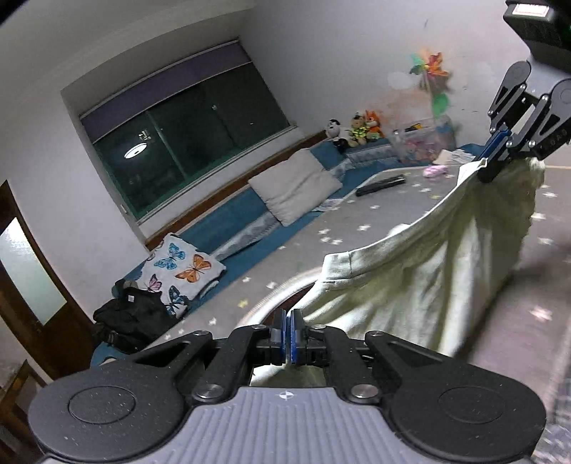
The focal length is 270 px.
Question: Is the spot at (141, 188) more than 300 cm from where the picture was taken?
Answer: no

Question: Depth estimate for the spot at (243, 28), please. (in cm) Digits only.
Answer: 223.7

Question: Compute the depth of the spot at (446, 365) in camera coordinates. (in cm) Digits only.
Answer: 6.5

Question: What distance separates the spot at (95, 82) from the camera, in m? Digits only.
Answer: 1.557

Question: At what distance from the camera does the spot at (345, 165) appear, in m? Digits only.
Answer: 2.246

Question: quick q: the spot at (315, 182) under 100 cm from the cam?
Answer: no

